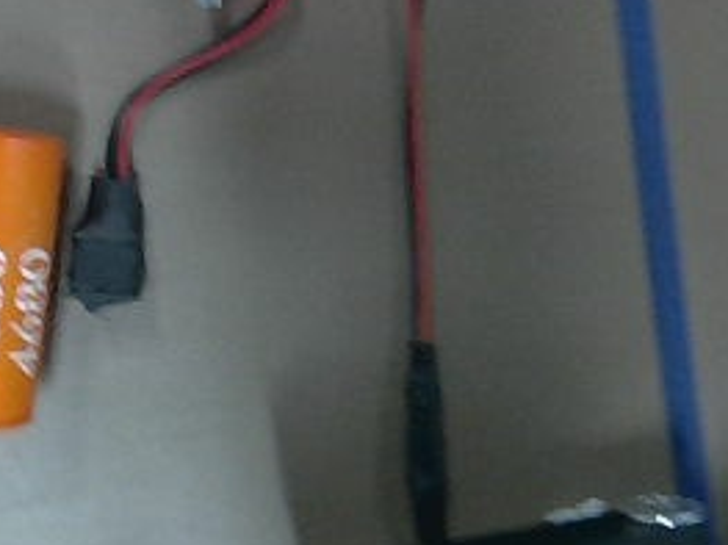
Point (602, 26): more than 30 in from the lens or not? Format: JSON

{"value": false}

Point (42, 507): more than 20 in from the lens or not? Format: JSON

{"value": false}

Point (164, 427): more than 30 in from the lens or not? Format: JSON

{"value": false}

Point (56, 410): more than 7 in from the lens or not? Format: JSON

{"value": true}

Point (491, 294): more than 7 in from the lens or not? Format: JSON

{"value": true}

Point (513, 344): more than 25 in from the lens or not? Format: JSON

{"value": false}

